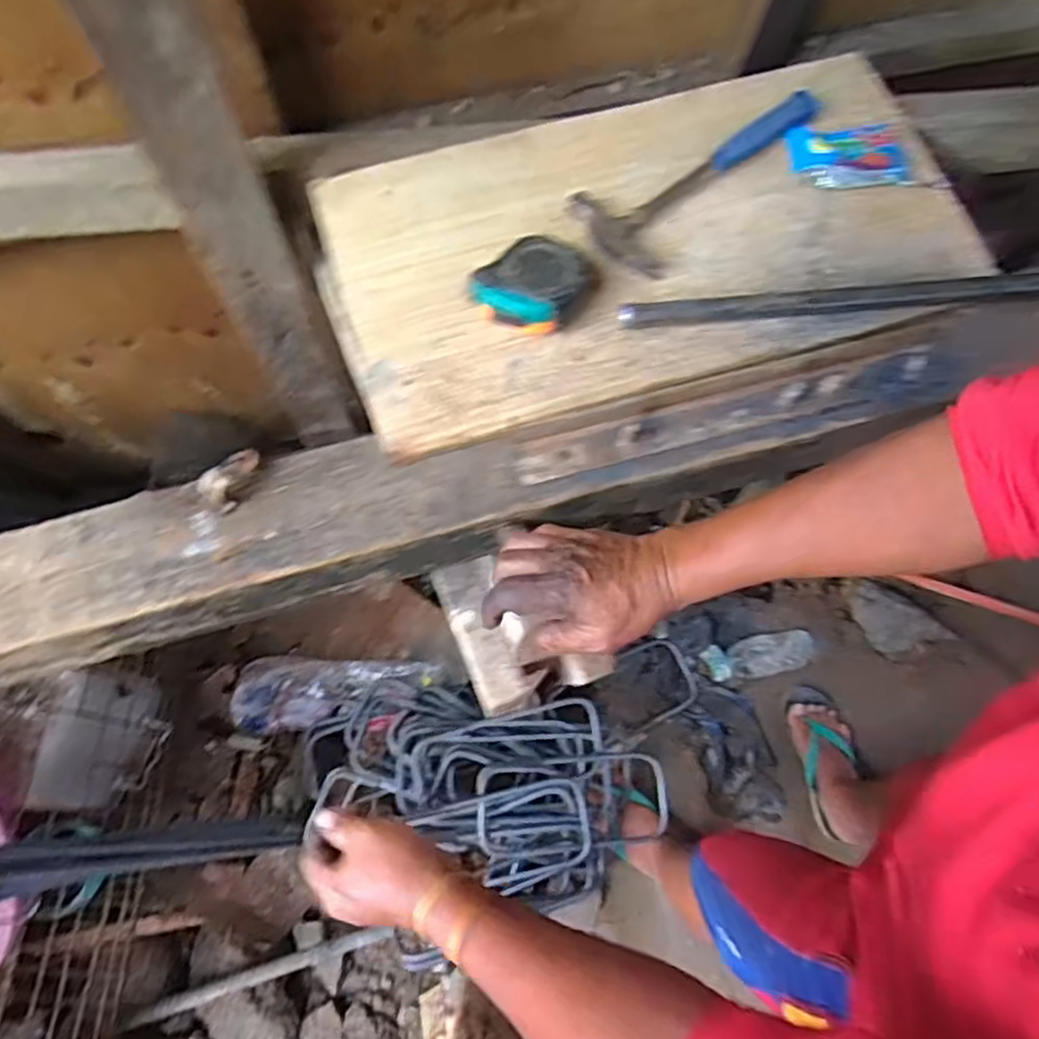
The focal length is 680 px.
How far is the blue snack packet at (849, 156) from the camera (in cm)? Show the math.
Edges: (787, 158), (908, 156)
Actual size ≈ 11.1 cm
Apparent size = √((908 − 787)² + (158 − 156)²) = 121 px
Depth = focal length × actual size / apparent size = 680 × 11.1 / 121 = 62.4 cm
